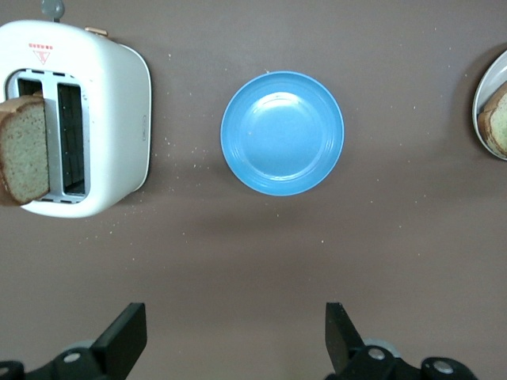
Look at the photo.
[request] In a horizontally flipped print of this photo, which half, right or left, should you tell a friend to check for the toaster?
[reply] right
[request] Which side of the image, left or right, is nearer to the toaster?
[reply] left
